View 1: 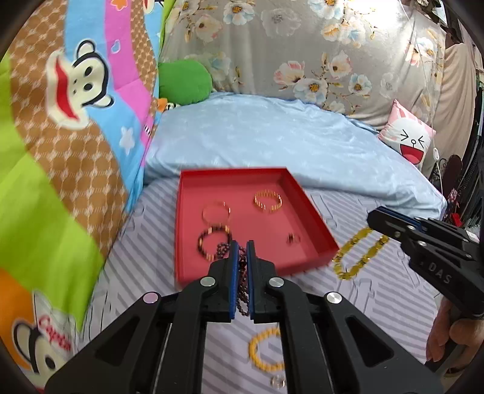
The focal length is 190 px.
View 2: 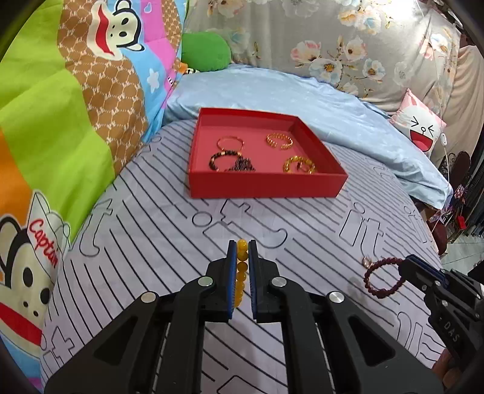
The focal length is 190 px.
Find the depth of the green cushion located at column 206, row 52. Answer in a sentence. The depth of the green cushion located at column 206, row 52 is 749 mm.
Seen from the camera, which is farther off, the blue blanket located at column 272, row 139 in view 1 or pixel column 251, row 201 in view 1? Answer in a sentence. Of the blue blanket located at column 272, row 139 in view 1 and pixel column 251, row 201 in view 1, the one sitting further away is the blue blanket located at column 272, row 139 in view 1.
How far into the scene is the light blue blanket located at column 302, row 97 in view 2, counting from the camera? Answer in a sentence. From the lens, the light blue blanket located at column 302, row 97 in view 2 is about 648 mm away.
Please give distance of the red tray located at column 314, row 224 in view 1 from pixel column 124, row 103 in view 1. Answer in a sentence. Going straight from the red tray located at column 314, row 224 in view 1 to pixel column 124, row 103 in view 1 covers 497 mm.
